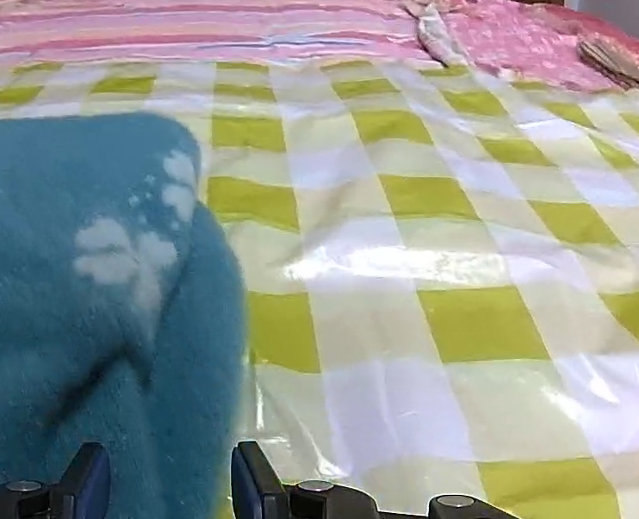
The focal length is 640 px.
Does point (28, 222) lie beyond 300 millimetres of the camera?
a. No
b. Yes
a
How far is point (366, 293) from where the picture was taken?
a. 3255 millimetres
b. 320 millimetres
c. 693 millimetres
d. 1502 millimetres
b
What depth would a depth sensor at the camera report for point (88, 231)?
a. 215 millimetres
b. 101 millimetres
a
